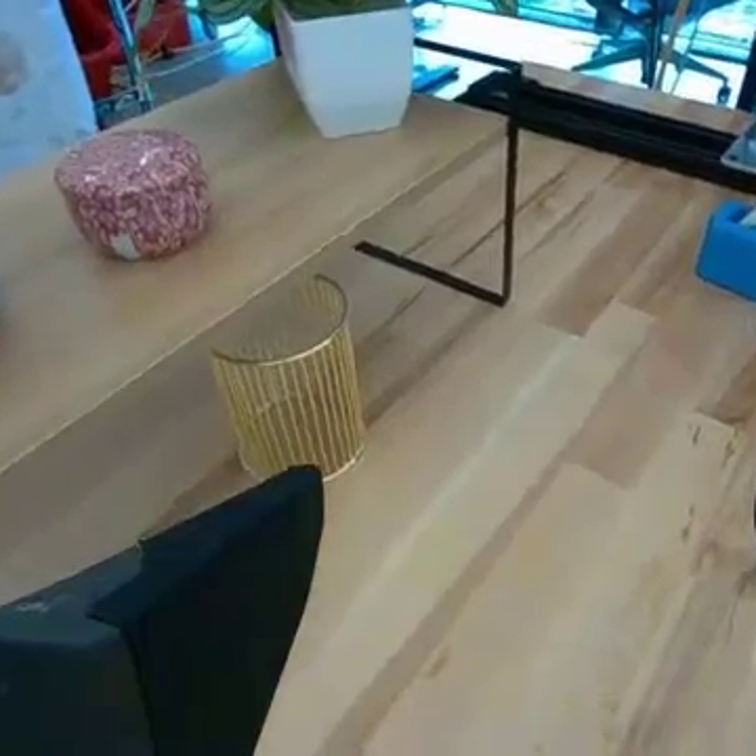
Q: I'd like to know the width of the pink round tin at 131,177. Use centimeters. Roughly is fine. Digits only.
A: 6
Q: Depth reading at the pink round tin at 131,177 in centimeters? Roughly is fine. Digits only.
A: 30
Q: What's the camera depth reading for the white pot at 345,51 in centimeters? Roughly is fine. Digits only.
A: 37
